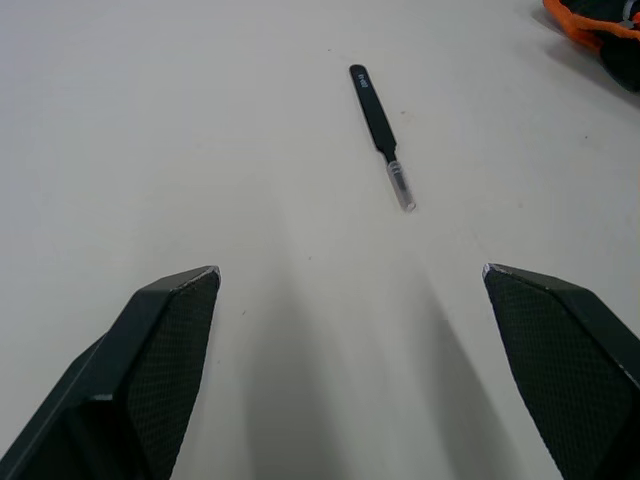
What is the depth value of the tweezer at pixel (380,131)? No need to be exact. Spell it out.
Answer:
Eighteen centimetres.
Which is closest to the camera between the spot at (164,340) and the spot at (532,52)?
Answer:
The spot at (164,340).
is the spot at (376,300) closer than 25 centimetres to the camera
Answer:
Yep.
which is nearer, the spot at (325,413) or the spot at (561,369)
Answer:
The spot at (561,369).
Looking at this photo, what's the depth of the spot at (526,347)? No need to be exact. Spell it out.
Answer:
Eight centimetres.
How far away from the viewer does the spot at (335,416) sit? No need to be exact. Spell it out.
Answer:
Eleven centimetres.
